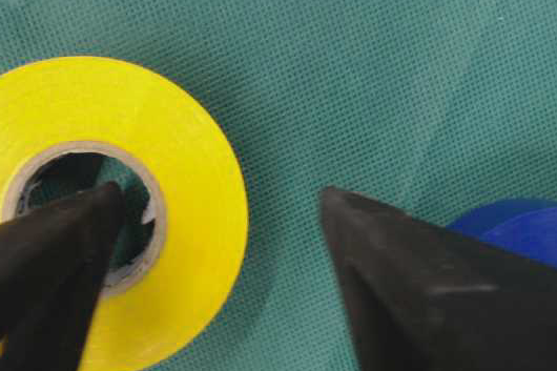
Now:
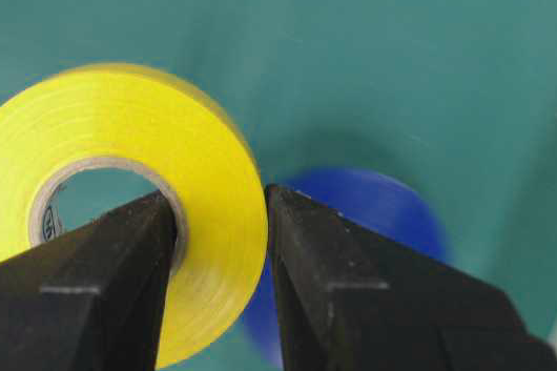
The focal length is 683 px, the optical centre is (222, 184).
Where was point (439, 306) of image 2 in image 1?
on the gripper
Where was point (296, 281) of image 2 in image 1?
on the gripper
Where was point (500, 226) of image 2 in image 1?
out of view
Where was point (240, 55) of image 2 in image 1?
[439, 36]
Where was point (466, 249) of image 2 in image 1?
out of view
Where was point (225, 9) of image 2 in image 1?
out of view
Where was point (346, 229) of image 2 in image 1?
on the gripper
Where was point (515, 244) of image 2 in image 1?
out of view
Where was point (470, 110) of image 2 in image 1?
out of view
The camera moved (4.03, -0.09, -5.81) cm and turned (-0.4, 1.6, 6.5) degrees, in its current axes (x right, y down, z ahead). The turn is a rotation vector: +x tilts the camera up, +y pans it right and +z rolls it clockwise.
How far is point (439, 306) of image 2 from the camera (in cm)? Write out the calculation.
In image 1: it moves with the camera, so can't triangulate
Depth ≈ 8.3 cm
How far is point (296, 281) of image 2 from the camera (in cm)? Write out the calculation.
In image 1: it moves with the camera, so can't triangulate
Depth ≈ 11.9 cm
